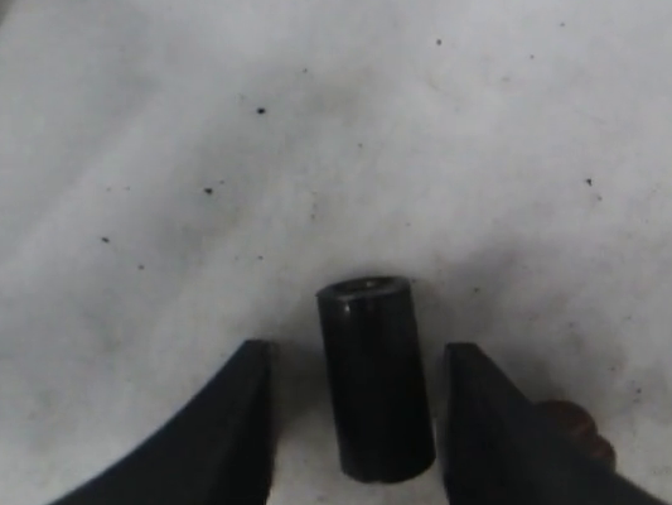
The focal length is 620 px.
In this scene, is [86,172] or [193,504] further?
[86,172]

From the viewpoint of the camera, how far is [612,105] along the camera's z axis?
12.9 centimetres

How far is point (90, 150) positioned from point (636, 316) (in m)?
0.118

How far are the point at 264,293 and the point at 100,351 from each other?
0.110 ft

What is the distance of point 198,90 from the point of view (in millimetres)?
121

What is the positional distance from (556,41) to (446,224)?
44mm

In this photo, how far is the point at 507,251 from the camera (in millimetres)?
131

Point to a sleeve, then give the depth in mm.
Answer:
(376,375), 117 mm

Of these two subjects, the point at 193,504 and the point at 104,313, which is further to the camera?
the point at 104,313

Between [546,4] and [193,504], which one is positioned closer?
[193,504]

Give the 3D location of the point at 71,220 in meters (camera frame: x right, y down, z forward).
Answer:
(-0.051, -0.006, 0.122)

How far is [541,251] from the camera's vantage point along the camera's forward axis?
0.432 feet

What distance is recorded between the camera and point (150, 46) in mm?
119

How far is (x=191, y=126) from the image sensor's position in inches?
4.79

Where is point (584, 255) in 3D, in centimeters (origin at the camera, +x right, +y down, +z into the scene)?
(5.3, 0.1, 13.3)

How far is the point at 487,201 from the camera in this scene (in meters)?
0.129

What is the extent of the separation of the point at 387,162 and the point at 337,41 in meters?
0.026

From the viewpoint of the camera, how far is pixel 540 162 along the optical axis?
12.9cm
